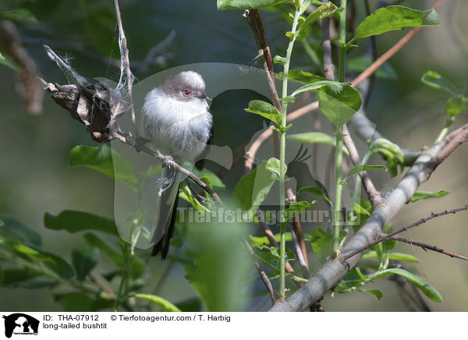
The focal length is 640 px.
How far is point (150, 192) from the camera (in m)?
0.481
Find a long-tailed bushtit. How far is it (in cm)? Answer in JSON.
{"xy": [175, 139], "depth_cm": 48.2}
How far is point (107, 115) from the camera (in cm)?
36.6
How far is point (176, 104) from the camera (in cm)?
48.0
